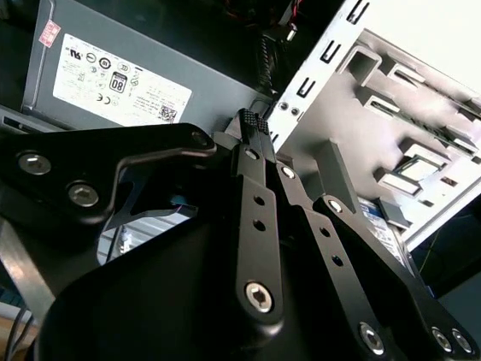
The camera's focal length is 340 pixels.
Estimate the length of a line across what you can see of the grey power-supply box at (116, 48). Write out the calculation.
True size ~ 14.8 cm
Edge pixels: (33, 47), (254, 52)
Size in pixels = sqrt((254 - 33)**2 + (52 - 47)**2) = 221 px
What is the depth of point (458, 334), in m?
0.081
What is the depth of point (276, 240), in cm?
8.1
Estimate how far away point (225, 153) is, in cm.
12.8
